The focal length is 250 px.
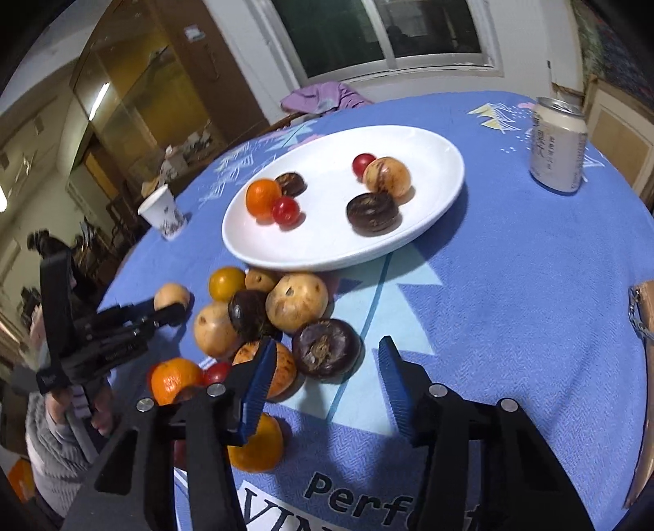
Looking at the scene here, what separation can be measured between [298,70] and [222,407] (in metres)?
1.669

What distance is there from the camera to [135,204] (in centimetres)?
140.1

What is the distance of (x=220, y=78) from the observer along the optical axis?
922mm

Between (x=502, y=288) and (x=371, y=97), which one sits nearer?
(x=502, y=288)

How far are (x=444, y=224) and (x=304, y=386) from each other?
16.8 centimetres

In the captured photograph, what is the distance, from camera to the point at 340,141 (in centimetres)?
31.7

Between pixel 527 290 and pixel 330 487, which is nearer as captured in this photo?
pixel 330 487

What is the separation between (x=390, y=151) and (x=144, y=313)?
351 mm

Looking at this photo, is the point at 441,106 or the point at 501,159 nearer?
the point at 501,159

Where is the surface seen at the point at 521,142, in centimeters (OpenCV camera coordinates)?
(26.4, -18.6, 23.1)

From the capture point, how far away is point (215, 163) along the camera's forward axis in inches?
24.12

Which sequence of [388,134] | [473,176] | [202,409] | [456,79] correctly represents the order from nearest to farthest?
1. [202,409]
2. [473,176]
3. [388,134]
4. [456,79]

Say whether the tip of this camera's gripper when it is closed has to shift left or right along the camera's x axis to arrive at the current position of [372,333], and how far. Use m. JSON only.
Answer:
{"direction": "right", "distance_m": 0.027}

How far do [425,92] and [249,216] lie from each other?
49.35 inches

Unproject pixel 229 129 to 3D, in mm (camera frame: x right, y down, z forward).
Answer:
(-522, -786, 1087)

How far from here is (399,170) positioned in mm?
197

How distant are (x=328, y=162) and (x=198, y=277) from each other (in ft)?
0.737

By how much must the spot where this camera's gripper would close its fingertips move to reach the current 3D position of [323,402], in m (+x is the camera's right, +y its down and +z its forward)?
(-0.004, 0.039, 0.012)

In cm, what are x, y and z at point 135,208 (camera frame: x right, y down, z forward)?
(-144.9, -52.6, 142.4)

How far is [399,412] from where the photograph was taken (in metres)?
0.075

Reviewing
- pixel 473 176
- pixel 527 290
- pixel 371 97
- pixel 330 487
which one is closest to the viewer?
pixel 330 487

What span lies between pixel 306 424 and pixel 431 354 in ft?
0.283

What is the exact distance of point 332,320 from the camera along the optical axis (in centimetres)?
15.1

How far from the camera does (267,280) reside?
0.195m

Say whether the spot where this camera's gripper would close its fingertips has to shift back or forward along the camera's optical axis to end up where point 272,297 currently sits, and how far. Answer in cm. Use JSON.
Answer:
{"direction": "forward", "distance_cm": 4.1}

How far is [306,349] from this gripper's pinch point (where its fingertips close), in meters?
0.021

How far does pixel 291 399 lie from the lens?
148 mm
